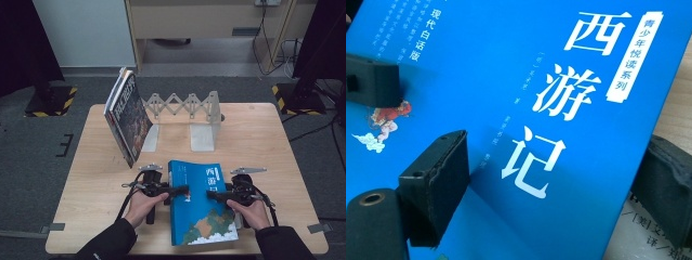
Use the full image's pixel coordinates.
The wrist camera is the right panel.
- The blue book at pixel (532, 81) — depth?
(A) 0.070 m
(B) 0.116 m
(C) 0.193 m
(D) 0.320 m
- B
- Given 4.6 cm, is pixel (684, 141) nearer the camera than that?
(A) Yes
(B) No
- B
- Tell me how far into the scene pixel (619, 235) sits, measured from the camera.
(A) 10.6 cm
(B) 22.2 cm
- A
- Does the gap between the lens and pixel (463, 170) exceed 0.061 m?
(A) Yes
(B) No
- A
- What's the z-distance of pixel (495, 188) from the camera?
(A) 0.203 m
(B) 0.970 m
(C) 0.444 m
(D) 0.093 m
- D
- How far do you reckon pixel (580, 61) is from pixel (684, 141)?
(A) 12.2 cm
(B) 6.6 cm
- B
